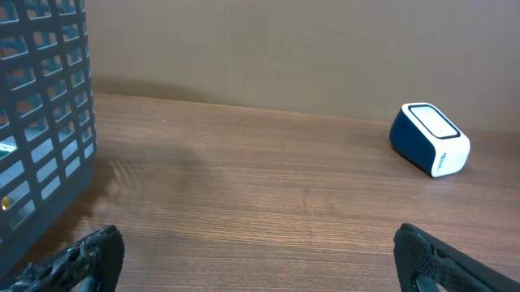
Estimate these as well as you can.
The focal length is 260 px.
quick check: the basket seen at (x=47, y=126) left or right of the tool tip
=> Left.
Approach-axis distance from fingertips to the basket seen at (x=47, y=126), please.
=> 15.0cm in the pointing direction.
